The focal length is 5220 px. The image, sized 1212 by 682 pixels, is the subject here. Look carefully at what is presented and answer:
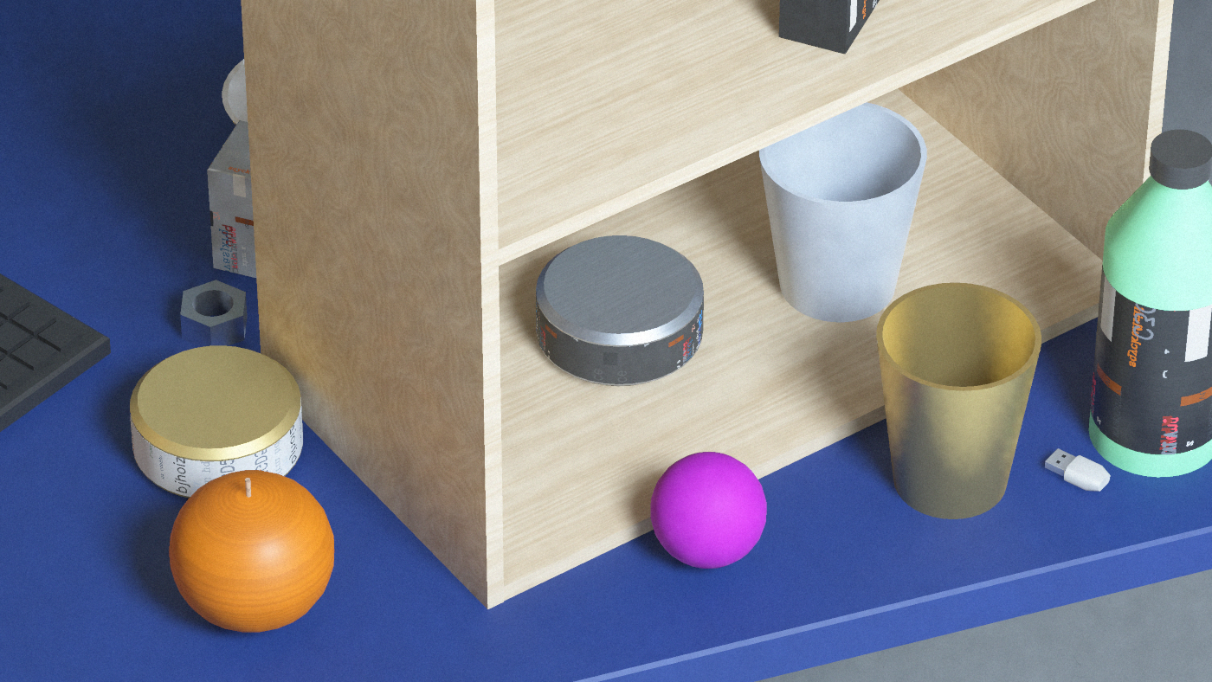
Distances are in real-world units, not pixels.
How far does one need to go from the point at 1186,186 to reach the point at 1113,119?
0.509ft

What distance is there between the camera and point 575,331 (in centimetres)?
261.9

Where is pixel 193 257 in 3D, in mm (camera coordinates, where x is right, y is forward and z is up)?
(-215, 2727, 44)

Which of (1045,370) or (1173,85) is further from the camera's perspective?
(1173,85)

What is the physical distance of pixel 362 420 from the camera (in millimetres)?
2568

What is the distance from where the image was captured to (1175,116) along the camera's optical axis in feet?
13.065

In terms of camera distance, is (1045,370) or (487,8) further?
(1045,370)

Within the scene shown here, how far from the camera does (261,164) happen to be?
255.1cm

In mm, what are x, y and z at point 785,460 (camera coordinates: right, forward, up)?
(90, 2603, -59)

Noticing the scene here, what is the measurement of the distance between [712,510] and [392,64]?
0.286 m

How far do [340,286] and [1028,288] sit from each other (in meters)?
0.384

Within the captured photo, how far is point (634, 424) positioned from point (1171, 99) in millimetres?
1463

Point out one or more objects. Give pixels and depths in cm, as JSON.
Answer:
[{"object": "cup", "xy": [955, 394], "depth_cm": 250.7}, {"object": "can", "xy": [215, 417], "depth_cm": 258.0}]

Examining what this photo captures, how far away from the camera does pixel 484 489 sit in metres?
2.477

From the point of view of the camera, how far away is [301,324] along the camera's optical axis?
2.586m

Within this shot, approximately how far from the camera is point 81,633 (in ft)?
8.252

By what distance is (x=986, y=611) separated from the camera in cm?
255.5

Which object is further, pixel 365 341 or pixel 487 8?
pixel 365 341
